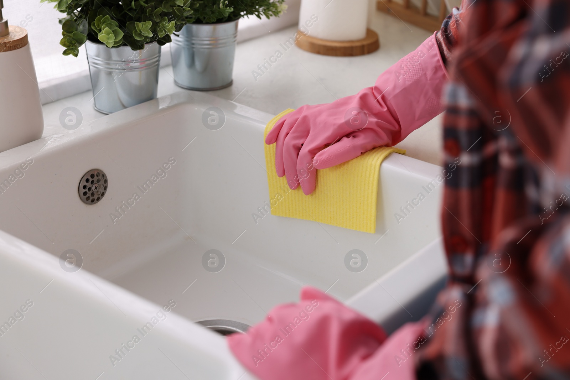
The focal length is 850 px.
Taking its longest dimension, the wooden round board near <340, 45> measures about 0.156 m.
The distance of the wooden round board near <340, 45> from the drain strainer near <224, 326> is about 0.648 m.
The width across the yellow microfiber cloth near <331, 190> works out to 0.163 m.
